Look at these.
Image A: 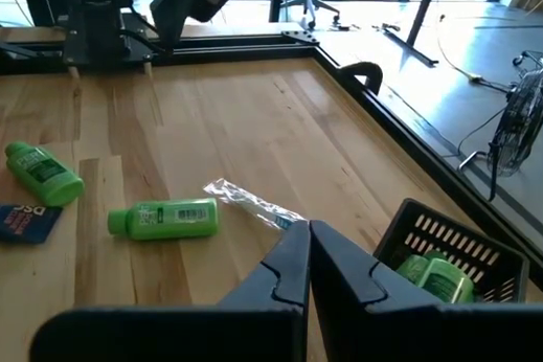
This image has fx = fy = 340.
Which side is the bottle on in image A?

left

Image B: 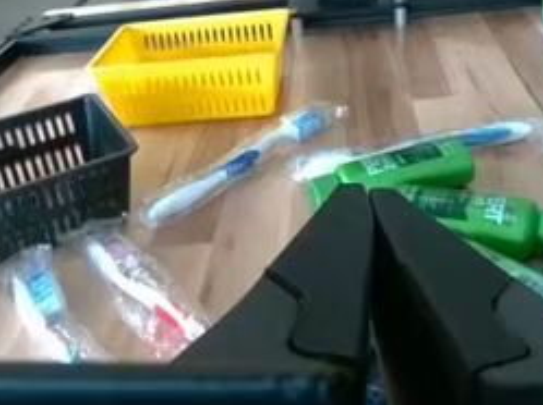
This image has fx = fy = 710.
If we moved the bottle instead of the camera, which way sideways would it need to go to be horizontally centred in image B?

left

